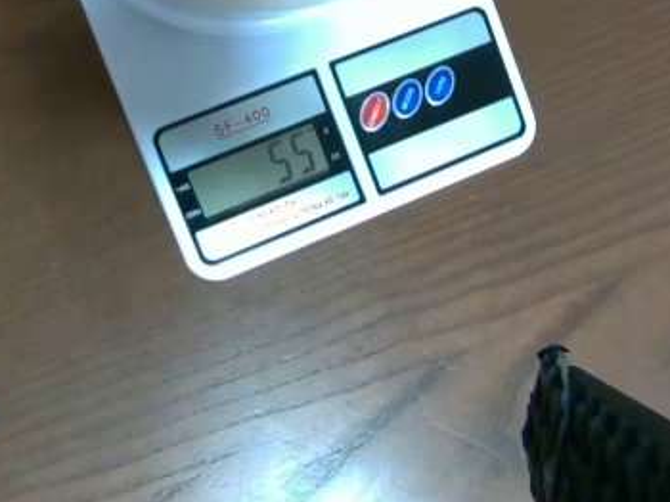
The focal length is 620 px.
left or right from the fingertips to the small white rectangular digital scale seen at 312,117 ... right
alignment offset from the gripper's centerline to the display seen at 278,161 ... right by 8 millimetres, down by 29 millimetres
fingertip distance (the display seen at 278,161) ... 154 millimetres
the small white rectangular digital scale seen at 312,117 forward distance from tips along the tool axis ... 160 millimetres
